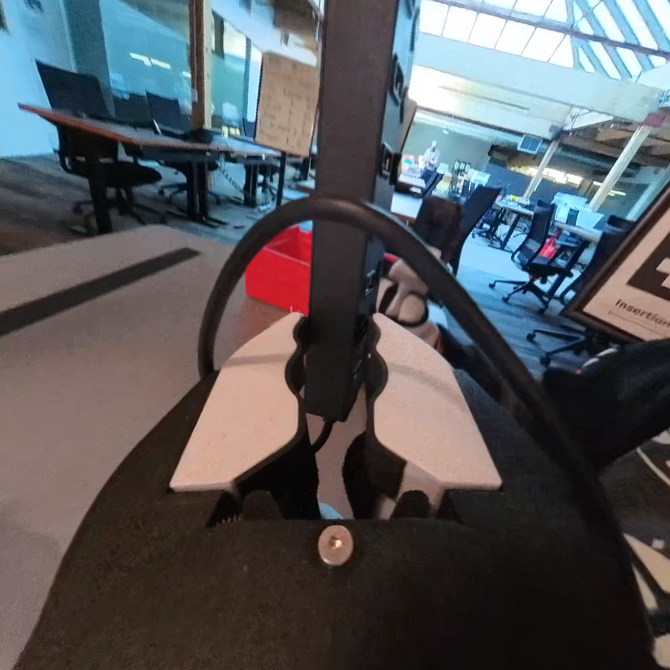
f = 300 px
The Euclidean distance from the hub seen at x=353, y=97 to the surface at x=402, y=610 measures 12.6 cm.
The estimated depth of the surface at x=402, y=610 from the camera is 4.2 cm.
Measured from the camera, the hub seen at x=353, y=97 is 9.5 cm away.
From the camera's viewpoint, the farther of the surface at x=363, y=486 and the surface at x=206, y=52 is the surface at x=206, y=52.
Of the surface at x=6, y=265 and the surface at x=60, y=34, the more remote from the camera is the surface at x=60, y=34.
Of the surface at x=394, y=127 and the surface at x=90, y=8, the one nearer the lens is the surface at x=394, y=127.
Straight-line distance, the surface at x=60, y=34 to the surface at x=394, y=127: 623.6 cm.
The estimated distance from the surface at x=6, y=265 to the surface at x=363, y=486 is 61.8 cm.
